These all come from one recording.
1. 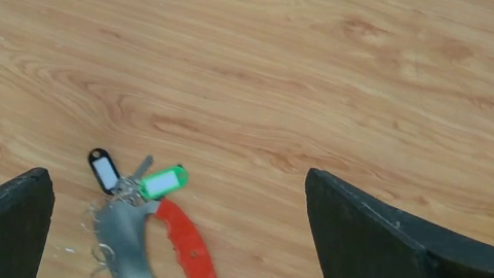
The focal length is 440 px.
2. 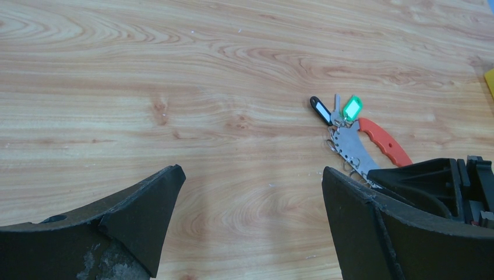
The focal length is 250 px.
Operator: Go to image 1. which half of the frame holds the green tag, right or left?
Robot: Left
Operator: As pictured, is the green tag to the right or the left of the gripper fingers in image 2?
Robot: Right
